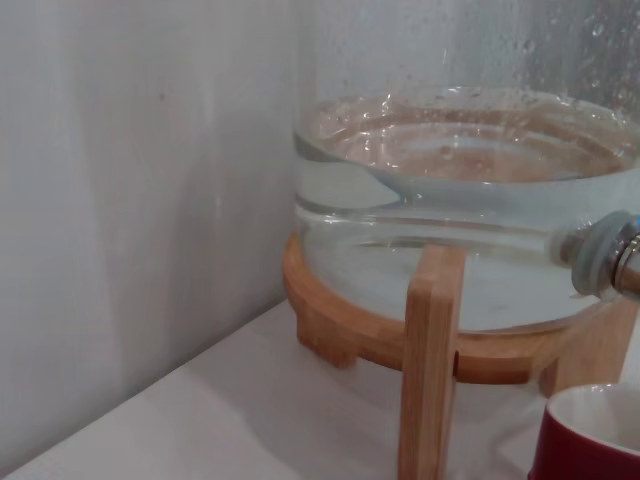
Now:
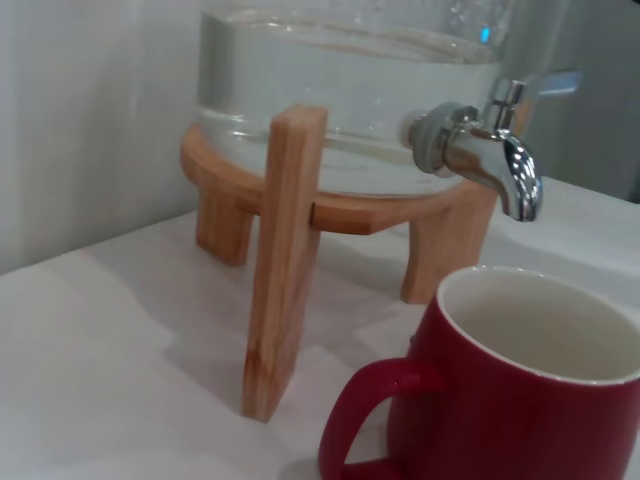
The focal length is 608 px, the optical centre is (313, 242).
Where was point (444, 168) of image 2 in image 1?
[610, 290]
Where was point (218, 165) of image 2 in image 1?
[331, 304]
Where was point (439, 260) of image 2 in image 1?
[585, 350]
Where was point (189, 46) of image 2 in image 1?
[269, 131]
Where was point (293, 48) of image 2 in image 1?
[415, 180]
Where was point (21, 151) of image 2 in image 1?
[111, 281]
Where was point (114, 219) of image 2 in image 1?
[209, 323]
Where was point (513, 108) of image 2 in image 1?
out of view
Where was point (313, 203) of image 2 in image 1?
[456, 353]
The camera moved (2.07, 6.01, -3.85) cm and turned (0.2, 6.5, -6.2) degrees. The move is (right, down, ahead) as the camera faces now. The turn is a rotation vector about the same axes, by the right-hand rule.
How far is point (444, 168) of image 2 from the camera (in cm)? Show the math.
Match in image 1: (610, 290)
Lens distortion: small
Corrected for the turn = (610, 290) rotated by (-0.2, -6.5, 6.2) degrees = (522, 317)
Shift in y = 317 - 168 = 149 px
Pixels from centre = 317 - 242 = 75 px
Depth = (focal length · move down - pixels from centre · move ahead) / shift = (608 · 6.01 - 75 · (-3.85)) / 149 = (3654.08 - (-288.75)) / 149 = 3942.83 / 149 = 26.5 cm
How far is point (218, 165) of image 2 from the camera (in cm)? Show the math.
Match in image 1: (331, 304)
Lens distortion: small
Corrected for the turn = (331, 304) rotated by (-0.2, -6.5, 6.2) degrees = (255, 304)
Shift in y = 304 - 165 = 139 px
Pixels from centre = 304 - 242 = 62 px
Depth = (focal length · move down - pixels from centre · move ahead) / shift = (608 · 6.01 - 62 · (-3.85)) / 139 = (3654.08 - (-238.7)) / 139 = 3892.78 / 139 = 28.0 cm
